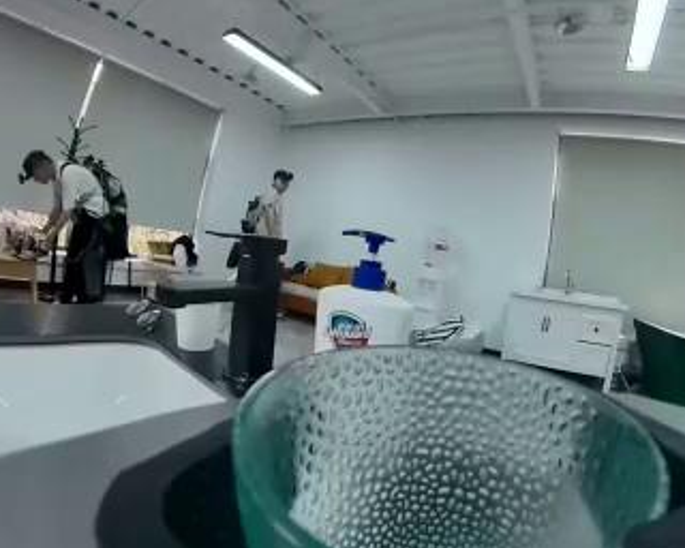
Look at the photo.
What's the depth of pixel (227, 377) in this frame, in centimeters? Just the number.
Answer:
41.1
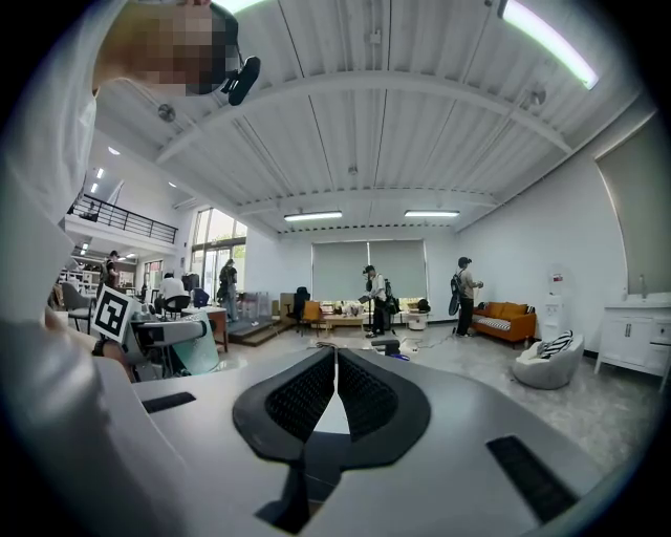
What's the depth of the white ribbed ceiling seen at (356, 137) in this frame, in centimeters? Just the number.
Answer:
159.3
